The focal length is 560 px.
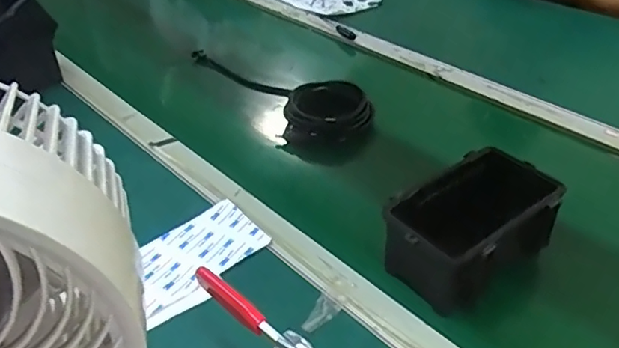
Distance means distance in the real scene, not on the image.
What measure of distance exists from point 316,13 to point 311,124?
0.43 m

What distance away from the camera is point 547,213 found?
548 millimetres

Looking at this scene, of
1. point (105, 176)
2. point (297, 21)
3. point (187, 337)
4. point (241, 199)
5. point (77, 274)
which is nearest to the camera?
point (77, 274)

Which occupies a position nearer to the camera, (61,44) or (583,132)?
(583,132)

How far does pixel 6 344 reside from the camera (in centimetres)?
25.3

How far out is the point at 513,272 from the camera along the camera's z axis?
58.6cm

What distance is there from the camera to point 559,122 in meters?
0.78

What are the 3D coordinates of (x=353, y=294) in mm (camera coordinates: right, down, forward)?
(44, 119, 550)

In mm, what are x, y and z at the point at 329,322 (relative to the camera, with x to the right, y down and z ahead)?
(19, 139, 525)

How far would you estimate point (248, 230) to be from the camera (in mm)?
624

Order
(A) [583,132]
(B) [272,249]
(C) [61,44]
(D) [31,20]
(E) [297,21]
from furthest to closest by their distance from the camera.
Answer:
1. (C) [61,44]
2. (E) [297,21]
3. (D) [31,20]
4. (A) [583,132]
5. (B) [272,249]

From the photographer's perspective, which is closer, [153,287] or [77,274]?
[77,274]

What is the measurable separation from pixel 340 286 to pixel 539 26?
2.812 feet

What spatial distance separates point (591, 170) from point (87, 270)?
3.945 feet

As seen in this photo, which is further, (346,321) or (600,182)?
(600,182)

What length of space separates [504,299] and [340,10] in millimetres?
741

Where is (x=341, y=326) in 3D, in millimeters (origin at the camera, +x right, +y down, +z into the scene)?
(30, 142, 520)

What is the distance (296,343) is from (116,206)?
147 mm

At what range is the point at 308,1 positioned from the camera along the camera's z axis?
4.018 feet

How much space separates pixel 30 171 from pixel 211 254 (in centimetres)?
33.2

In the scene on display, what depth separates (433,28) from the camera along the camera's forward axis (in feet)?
4.13

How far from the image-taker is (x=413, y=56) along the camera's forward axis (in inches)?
38.17

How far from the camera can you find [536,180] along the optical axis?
0.56 meters
